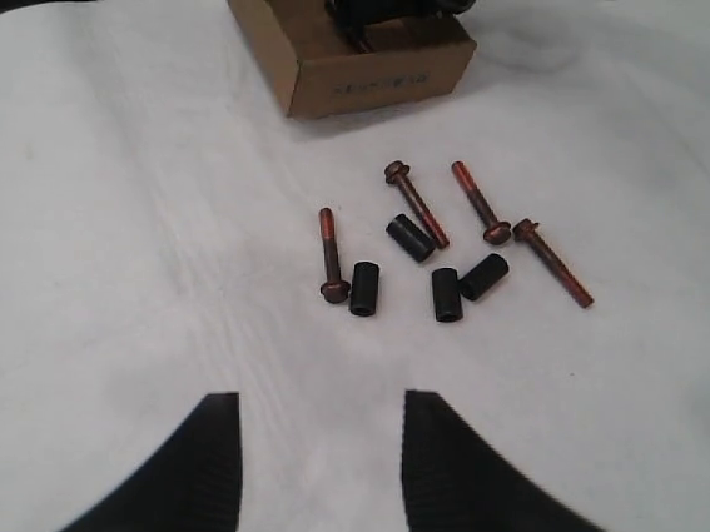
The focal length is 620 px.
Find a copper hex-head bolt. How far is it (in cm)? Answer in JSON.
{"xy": [527, 234], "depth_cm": 43.2}
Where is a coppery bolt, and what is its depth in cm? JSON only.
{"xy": [334, 291], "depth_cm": 39.5}
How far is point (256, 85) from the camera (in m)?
0.487
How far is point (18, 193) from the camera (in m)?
0.425
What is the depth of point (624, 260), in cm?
44.2
